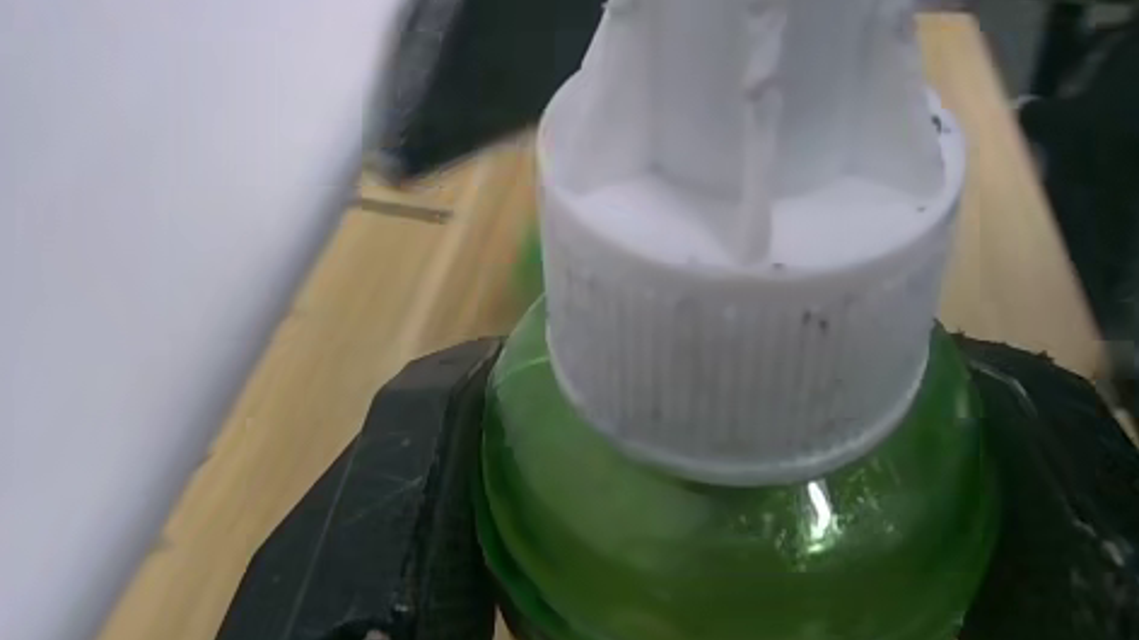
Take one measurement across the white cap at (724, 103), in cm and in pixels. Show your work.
Actual span ≈ 2.4 cm
Endpoints: (551, 103), (935, 103)
Apparent span = 935 − 551 = 384 px
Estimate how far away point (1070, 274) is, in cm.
33.6
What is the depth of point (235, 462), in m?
0.281
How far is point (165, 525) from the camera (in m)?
0.286
